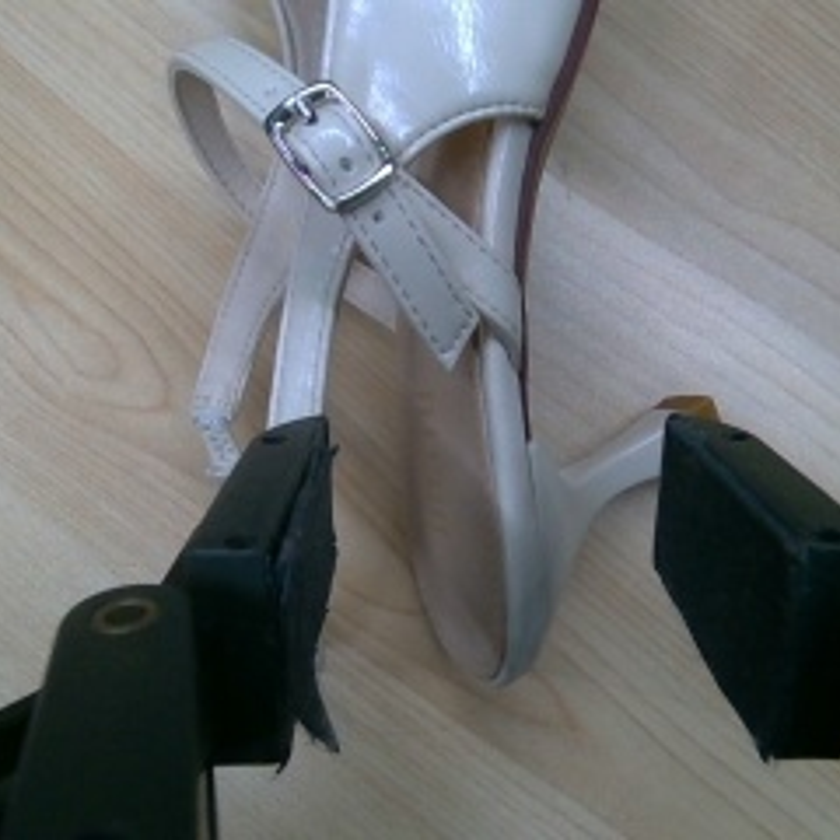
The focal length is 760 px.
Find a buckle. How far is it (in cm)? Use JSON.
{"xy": [316, 96], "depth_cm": 10.6}
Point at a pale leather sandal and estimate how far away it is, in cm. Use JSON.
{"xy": [404, 106], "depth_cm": 11.5}
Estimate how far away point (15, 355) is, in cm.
17.4
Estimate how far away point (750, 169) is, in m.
0.186
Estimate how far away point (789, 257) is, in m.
0.184
